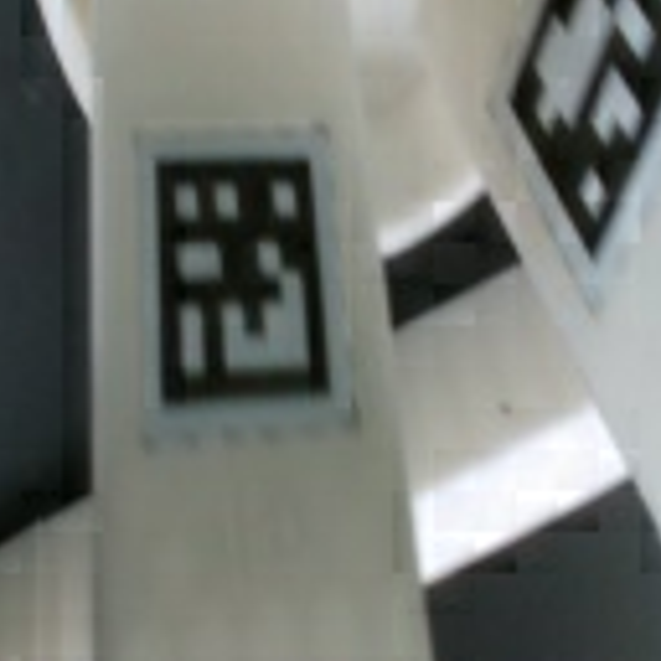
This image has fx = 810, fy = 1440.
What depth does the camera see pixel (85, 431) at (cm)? 19.7 cm.
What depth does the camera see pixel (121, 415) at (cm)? 9.5 cm.
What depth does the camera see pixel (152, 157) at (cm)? 10.7 cm.
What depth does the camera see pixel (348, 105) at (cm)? 11.7 cm.
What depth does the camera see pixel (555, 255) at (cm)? 12.0 cm.
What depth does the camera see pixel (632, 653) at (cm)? 30.0 cm.
